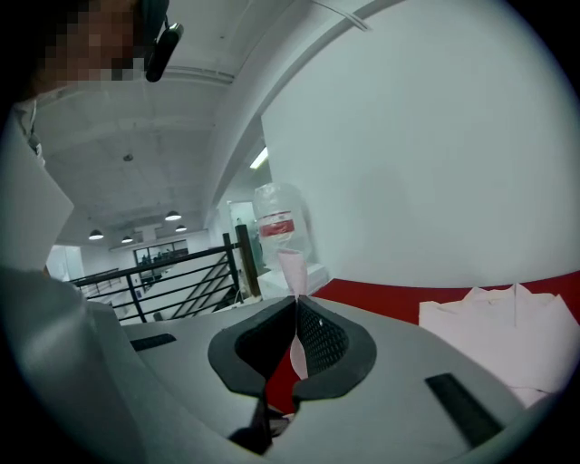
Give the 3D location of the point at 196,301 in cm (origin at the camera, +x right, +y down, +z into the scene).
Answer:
(-147.0, 104.0, 161.2)

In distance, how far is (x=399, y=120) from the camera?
0.345 m

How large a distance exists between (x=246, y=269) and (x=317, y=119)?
1949 mm

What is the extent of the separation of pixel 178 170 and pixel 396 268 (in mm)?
4571

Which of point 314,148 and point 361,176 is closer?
point 361,176

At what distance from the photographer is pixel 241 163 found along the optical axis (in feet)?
5.895

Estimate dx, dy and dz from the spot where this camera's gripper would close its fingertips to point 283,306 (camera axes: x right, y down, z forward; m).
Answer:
(-0.003, 0.004, -0.012)

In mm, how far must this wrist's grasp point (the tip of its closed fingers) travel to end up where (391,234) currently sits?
518

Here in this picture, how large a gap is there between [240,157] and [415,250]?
6.523 ft

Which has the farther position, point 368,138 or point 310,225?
point 310,225

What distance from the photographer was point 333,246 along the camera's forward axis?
685 millimetres

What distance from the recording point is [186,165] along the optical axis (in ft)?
9.143

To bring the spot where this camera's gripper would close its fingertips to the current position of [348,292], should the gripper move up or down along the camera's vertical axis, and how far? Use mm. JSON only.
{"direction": "down", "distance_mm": 213}

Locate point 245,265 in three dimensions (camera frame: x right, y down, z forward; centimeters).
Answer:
(-75.2, 52.1, 190.6)

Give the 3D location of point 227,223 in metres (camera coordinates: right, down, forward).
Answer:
(-1.954, -0.207, 3.664)

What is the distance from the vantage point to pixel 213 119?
6.636 feet

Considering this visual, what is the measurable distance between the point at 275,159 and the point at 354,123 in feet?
2.000

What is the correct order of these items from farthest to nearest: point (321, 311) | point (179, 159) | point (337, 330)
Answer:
point (179, 159)
point (321, 311)
point (337, 330)

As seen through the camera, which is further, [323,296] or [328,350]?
[323,296]

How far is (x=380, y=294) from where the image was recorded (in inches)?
17.89

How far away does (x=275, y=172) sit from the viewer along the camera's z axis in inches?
37.55

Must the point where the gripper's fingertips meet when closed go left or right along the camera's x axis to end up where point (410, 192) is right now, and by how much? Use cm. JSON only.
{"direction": "right", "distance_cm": 40.8}

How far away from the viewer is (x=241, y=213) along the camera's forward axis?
153.26 inches

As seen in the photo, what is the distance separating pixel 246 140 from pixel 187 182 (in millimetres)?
3459

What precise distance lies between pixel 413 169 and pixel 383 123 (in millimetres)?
214

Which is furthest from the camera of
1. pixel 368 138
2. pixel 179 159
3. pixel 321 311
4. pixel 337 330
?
pixel 179 159

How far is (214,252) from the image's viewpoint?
1.678 metres
